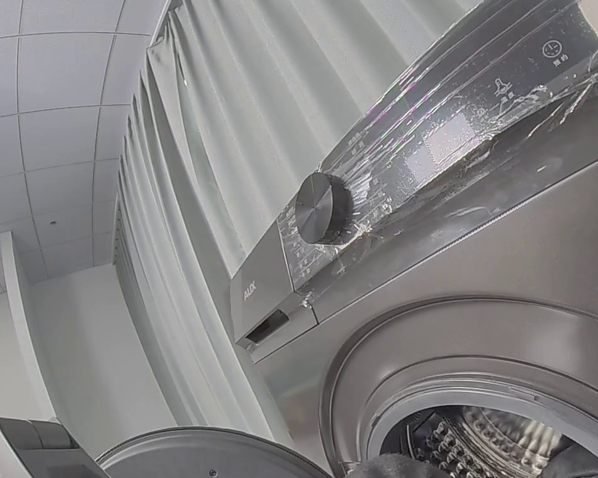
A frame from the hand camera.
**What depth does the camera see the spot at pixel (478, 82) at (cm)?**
Its depth is about 16.9 cm.

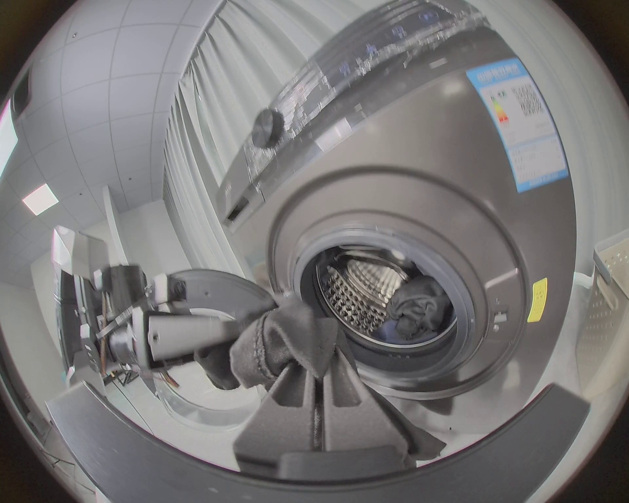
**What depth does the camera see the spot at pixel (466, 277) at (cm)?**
Its depth is about 15.0 cm.

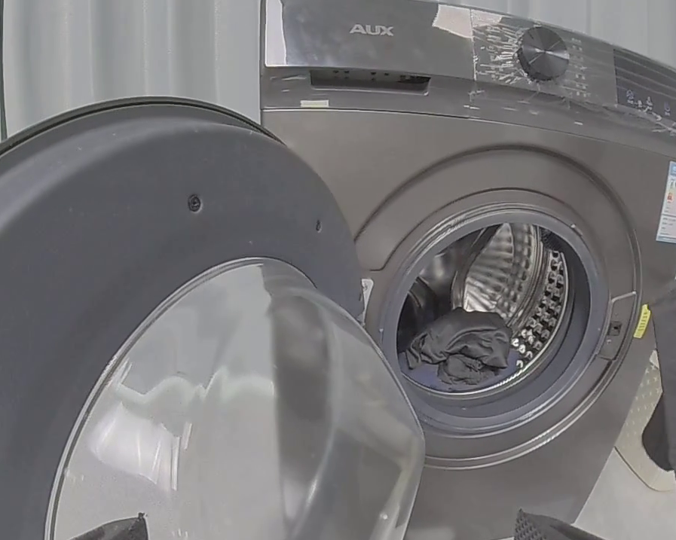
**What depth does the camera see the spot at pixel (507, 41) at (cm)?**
Its depth is about 38.2 cm.

